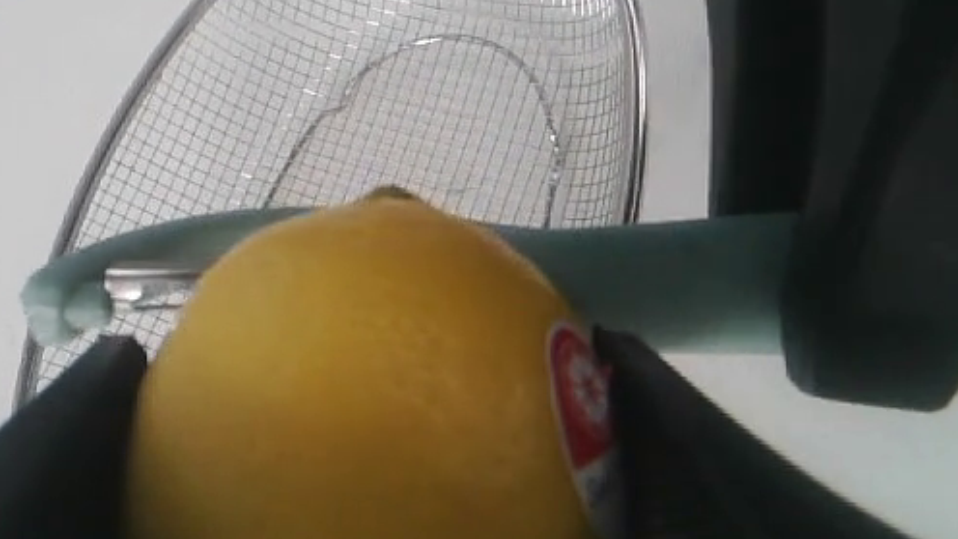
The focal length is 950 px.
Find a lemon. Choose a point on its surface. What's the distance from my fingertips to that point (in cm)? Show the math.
Where the fingertips would meet: pixel (367, 401), depth ≈ 12.0 cm
Lemon: pixel (350, 476), depth ≈ 8.3 cm
Forward = object depth - fingertip depth = 8.3 - 12.0 = -3.7 cm
Right of the fingertips ≈ -0.2 cm
Down from the fingertips ≈ -0.3 cm
Total distance = √(forward² + right² + down²) = √((-3.7)² + (-0.2)² + (-0.3)²) = 3.7 cm
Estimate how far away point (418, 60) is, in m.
0.42
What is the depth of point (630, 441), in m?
0.10
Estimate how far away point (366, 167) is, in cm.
40.7
